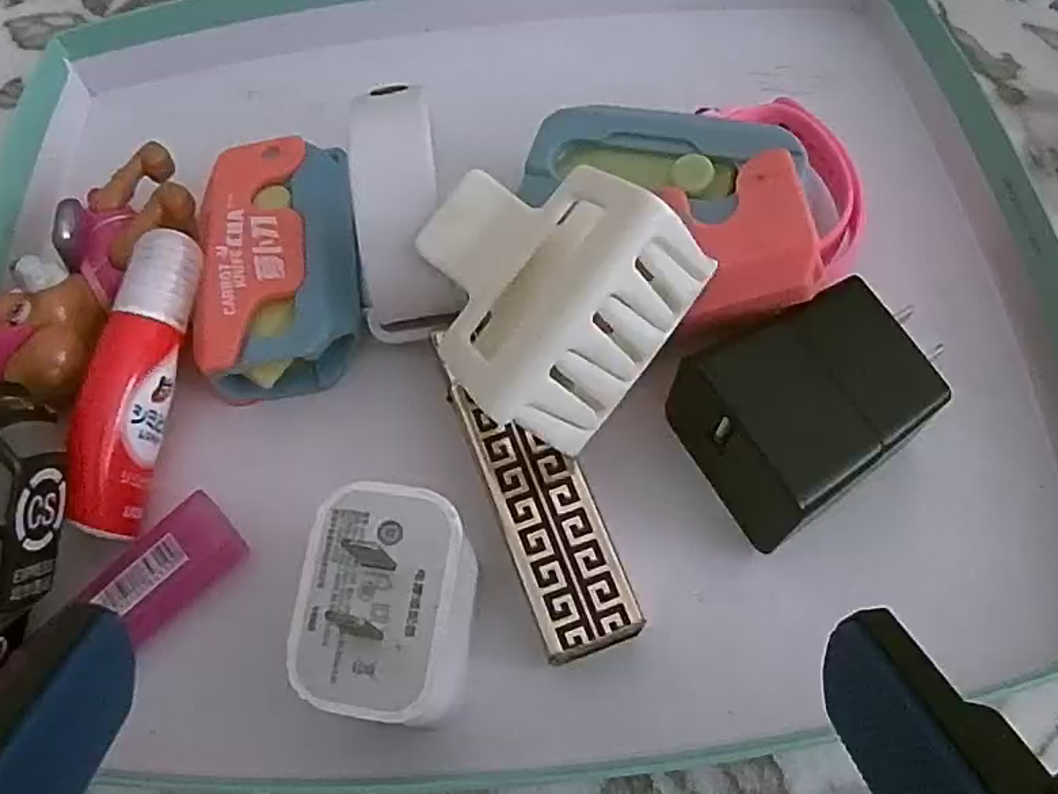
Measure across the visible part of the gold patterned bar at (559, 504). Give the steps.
True size ≈ 1.9 cm
Opposite edges: (503, 526), (590, 493)
Apparent size = √((590 − 503)² + (526 − 493)²) = 93 px
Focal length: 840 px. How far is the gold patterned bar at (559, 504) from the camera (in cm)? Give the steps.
Depth = focal length × true size ÷ apparent size = 840 × 1.9 ÷ 93 = 17.2 cm
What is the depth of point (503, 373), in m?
0.152
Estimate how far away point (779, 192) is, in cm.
16.8
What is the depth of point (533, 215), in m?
0.174
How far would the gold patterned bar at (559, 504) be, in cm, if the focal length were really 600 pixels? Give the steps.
Depth = focal length × true size ÷ apparent size = 600 × 1.9 ÷ 93 = 12.3 cm
